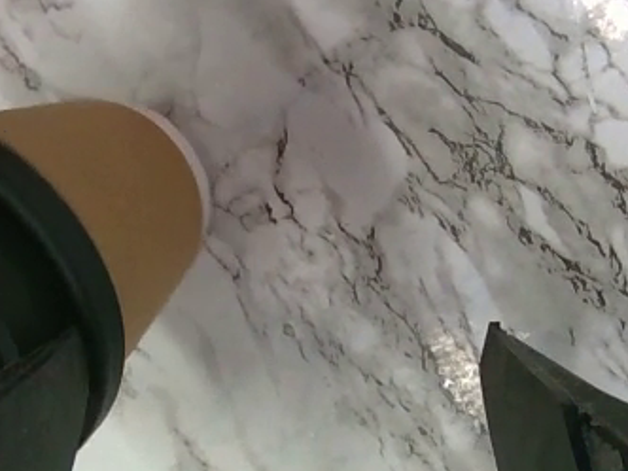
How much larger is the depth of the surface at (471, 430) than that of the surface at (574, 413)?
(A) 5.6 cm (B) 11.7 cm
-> (B) 11.7 cm
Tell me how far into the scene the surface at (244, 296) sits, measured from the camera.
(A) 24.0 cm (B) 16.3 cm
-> (A) 24.0 cm
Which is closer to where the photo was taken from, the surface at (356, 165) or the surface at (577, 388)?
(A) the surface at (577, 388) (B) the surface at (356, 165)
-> (A) the surface at (577, 388)
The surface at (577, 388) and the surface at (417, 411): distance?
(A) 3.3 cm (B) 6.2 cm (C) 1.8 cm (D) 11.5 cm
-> (D) 11.5 cm
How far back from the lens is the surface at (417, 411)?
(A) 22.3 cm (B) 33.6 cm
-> (A) 22.3 cm
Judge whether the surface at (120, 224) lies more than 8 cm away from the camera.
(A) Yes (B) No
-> (A) Yes
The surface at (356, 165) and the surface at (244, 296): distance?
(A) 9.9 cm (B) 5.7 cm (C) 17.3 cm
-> (B) 5.7 cm
